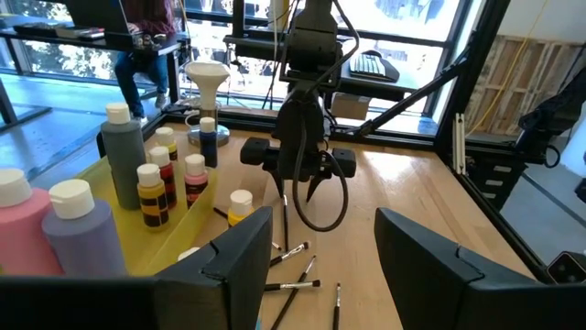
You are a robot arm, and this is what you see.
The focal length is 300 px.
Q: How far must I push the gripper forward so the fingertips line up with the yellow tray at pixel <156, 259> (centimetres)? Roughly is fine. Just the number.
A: 16
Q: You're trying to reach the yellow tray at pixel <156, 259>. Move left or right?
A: left
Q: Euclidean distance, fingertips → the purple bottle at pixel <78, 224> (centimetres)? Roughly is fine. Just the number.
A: 23
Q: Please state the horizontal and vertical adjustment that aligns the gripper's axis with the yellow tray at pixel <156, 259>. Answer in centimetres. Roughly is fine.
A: 16 left; 14 down
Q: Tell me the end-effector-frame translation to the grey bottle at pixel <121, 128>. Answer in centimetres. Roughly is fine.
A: 25 left; 3 down; 30 forward
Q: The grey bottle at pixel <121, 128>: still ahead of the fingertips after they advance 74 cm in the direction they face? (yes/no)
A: no
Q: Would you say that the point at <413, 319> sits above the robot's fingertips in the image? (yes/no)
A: no
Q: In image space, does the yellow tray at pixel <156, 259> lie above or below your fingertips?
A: below
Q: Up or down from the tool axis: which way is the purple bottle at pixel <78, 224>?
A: down
